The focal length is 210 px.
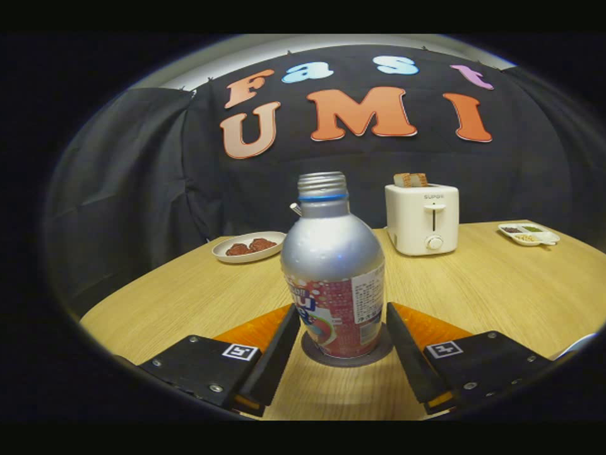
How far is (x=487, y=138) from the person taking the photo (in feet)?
1.518

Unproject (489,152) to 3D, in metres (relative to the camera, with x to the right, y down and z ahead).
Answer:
(0.668, -0.340, 0.478)

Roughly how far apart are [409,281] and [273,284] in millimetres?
239

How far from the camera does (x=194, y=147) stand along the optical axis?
962 mm

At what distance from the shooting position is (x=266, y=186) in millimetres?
909

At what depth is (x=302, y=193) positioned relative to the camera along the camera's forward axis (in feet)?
0.390

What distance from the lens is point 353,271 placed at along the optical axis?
0.109 m

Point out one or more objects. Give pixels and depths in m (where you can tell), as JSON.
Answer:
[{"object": "bottle", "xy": [333, 265], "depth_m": 0.108}, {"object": "small divided dish", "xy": [528, 233]}, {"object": "wooden counter", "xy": [494, 290], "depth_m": 0.189}, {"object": "dark round coaster", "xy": [346, 357]}, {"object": "oval plate", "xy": [250, 247], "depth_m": 0.569}, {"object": "white toaster", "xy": [421, 218], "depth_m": 0.347}]

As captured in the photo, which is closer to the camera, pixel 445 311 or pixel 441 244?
pixel 445 311

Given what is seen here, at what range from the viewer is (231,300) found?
324 millimetres

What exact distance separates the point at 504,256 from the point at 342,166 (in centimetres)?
63.7

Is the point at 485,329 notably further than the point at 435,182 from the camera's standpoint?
No

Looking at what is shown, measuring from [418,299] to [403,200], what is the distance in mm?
215

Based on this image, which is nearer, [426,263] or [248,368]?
[248,368]

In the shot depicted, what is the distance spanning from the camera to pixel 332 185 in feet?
0.369

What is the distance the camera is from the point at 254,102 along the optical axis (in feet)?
2.618

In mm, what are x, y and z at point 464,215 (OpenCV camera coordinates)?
(588, -61, 590)

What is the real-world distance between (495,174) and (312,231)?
0.826 m
